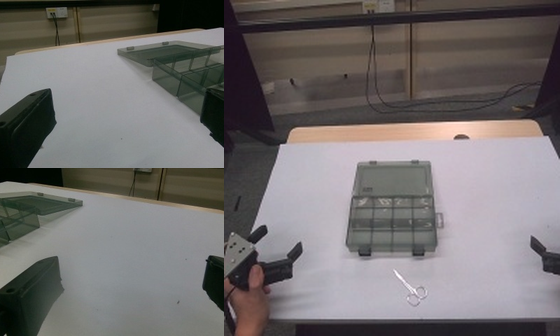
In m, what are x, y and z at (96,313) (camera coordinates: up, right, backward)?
(-0.061, -0.015, -0.153)

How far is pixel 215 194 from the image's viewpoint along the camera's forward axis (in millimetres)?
1238

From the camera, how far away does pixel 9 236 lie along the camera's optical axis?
0.252 m

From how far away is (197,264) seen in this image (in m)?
0.210

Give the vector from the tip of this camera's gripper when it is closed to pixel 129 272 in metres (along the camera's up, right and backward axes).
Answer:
(-0.020, 0.010, -0.087)

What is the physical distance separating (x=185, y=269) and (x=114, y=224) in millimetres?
165

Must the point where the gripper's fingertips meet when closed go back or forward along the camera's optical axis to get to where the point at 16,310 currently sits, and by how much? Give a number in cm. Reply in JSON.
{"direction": "back", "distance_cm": 5.4}

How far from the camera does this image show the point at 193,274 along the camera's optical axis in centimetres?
19.3

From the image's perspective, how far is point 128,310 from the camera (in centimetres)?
15.4

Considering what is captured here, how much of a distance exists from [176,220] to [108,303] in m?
0.252

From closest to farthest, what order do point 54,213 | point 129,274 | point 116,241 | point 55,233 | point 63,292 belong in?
1. point 63,292
2. point 129,274
3. point 116,241
4. point 55,233
5. point 54,213

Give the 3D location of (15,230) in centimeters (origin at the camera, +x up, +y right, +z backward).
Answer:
(3.6, -16.0, -25.7)

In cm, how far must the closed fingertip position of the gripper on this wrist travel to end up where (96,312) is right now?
7.4

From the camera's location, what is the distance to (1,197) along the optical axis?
45.5 centimetres

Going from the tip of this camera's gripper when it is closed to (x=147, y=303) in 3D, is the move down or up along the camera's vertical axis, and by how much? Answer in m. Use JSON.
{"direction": "down", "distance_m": 0.048}

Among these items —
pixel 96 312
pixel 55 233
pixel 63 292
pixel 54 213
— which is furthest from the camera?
pixel 54 213

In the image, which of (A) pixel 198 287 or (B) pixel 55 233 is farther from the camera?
(B) pixel 55 233

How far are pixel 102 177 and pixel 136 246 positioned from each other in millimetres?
1556

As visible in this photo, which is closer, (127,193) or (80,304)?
(80,304)

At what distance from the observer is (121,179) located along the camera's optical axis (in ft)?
4.957

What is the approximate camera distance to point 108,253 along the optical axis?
23.2cm

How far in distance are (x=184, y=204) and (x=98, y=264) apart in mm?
1439

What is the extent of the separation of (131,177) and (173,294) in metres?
1.504

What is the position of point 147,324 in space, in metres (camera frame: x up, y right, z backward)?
(-0.068, 0.034, -0.142)

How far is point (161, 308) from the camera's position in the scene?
155mm

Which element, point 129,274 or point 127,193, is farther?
point 127,193

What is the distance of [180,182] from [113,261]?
1.396m
